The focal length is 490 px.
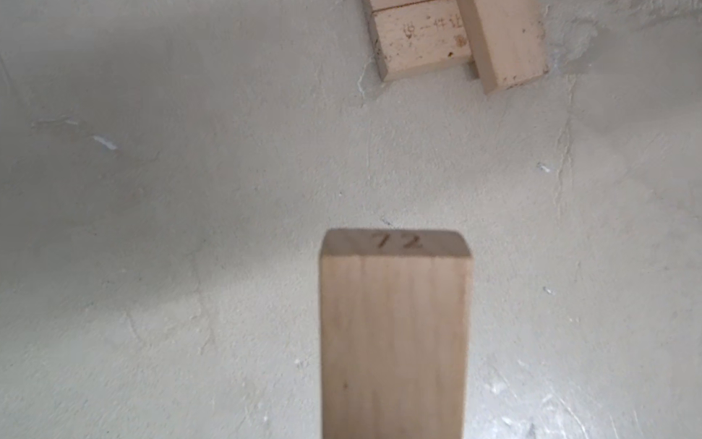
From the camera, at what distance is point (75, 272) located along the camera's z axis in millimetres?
200

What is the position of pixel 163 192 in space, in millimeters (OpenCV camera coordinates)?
(-75, -11, 204)

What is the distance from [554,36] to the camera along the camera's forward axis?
8.82 inches

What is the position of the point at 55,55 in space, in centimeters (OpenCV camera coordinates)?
(-11.6, -6.1, 20.2)

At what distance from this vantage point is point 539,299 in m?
0.219

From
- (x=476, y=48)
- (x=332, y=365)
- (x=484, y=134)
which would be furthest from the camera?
(x=484, y=134)

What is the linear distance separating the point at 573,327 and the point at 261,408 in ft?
0.469

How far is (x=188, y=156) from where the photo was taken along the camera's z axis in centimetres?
20.6

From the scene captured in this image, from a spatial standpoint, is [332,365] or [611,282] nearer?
[332,365]

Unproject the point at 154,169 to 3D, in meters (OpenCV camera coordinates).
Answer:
(-0.079, -0.019, 0.204)

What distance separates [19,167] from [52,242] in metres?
0.030

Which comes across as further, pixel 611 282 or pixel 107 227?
pixel 611 282

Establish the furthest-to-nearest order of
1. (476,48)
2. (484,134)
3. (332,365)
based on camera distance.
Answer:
(484,134) > (476,48) > (332,365)

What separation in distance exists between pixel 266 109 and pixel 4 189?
4.04 inches

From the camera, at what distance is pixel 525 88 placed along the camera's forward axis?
0.222 metres

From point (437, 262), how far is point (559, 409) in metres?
0.181

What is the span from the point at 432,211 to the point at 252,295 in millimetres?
84

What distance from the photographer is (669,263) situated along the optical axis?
8.90 inches

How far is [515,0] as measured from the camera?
0.631 feet

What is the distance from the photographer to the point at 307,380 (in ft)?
0.681

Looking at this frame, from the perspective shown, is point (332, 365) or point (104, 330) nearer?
point (332, 365)

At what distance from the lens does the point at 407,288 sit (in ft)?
0.253

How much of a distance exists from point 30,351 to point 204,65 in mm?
123
